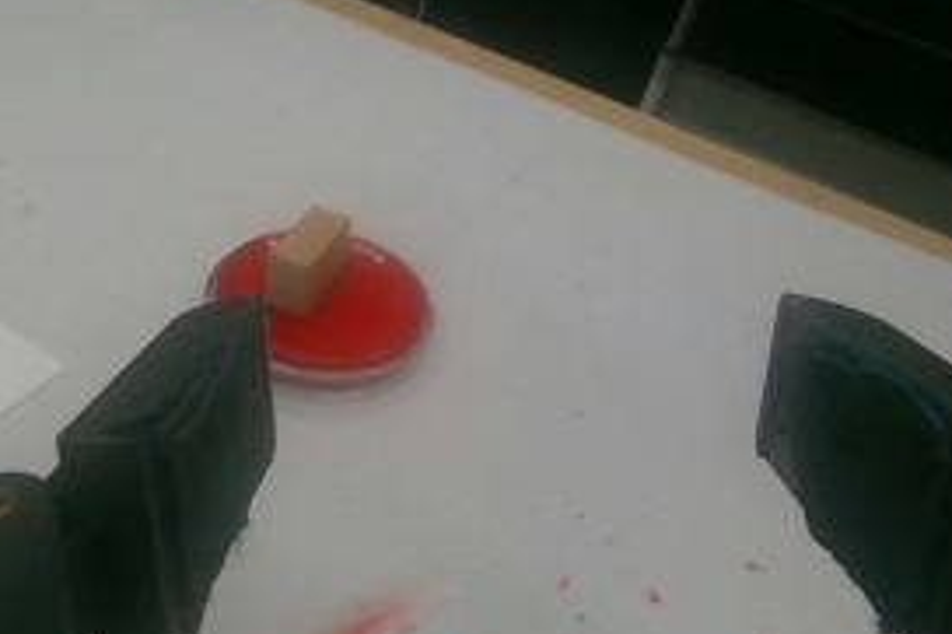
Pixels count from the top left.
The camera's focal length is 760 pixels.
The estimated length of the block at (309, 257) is 4 cm.
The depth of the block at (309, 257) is 24 cm.
